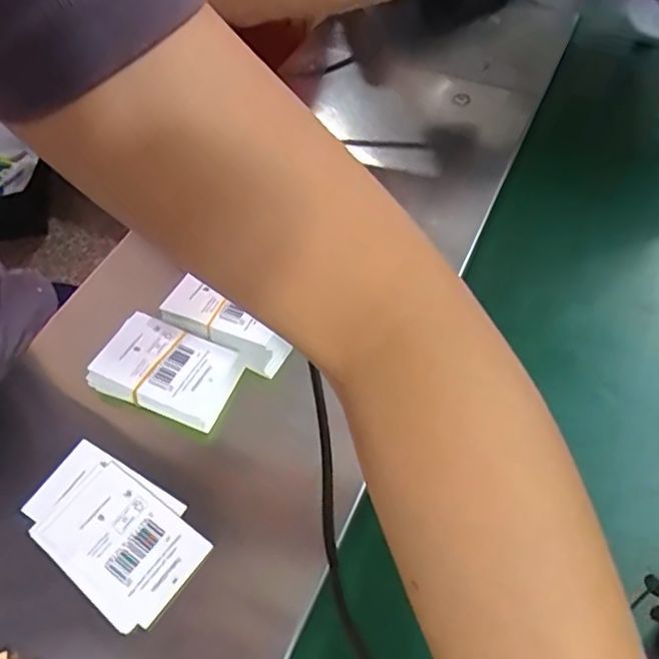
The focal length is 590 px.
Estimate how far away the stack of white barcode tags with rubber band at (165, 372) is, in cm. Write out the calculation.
Edges: (104, 346), (229, 398)
Real size ≈ 8.2 cm
Size in the image = √((229 - 104)² + (398 - 346)²) = 135 px
Depth = focal length · real size / size in the image = 590 · 8.2 / 135 = 35.8 cm
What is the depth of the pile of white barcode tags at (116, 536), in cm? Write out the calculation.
Edges: (49, 477), (178, 592)
Real size ≈ 9.2 cm
Size in the image = √((178 - 49)² + (592 - 477)²) = 173 px
Depth = focal length · real size / size in the image = 590 · 9.2 / 173 = 31.4 cm
